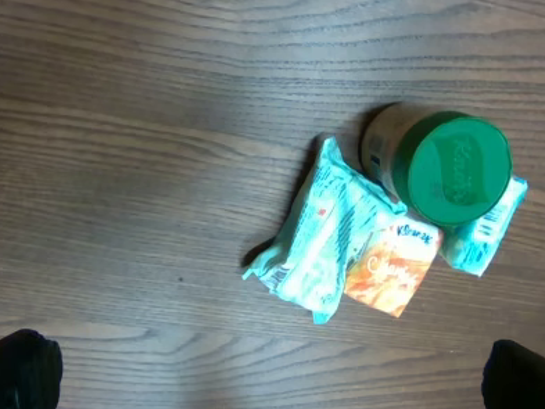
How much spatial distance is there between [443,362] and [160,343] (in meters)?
0.250

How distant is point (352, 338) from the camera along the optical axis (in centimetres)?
38.6

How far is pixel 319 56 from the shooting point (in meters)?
0.310

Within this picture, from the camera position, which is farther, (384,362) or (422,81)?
(384,362)

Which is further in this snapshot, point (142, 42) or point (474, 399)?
point (474, 399)

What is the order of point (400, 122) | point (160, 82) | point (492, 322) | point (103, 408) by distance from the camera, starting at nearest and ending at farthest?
1. point (400, 122)
2. point (160, 82)
3. point (103, 408)
4. point (492, 322)

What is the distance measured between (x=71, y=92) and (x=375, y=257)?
24.0cm

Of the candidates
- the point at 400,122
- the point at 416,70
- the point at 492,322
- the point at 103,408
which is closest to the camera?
the point at 400,122

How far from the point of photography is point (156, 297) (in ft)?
1.146

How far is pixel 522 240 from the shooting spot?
0.379 metres

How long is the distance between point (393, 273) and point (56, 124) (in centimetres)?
26.1

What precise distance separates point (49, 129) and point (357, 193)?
0.212 meters

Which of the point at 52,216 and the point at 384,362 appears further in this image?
the point at 384,362

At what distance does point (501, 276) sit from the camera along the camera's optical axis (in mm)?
388

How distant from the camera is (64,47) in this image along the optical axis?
11.29 inches

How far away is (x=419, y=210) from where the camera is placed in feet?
0.863

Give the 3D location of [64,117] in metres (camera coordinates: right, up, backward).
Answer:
(-0.140, 0.059, -0.300)

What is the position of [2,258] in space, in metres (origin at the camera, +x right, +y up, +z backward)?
(-0.196, -0.039, -0.323)

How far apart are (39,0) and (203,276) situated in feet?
0.714

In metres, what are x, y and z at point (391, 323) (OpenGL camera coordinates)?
(0.102, -0.102, -0.387)

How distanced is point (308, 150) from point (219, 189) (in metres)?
0.071

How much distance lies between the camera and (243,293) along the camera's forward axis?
1.177ft

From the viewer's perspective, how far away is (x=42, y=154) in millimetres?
305
